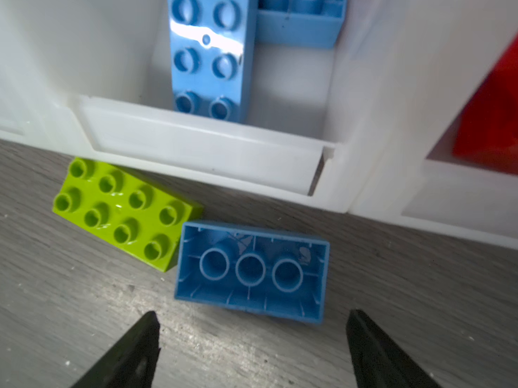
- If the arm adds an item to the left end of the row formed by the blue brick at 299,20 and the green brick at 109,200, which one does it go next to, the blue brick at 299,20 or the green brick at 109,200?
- The green brick
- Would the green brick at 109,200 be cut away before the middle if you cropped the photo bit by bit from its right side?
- No
